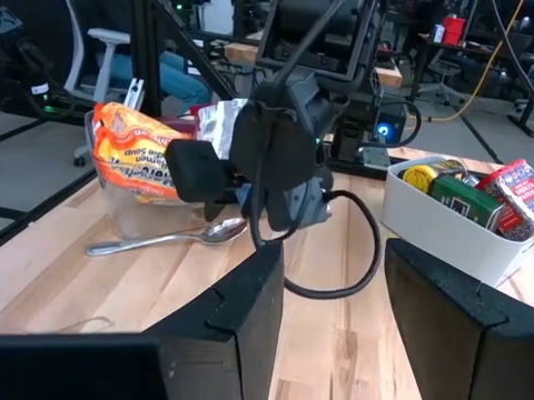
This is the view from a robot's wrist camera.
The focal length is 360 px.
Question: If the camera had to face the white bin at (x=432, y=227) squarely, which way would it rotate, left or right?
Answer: Right

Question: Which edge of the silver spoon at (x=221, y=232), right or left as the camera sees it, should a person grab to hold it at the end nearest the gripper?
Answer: Right

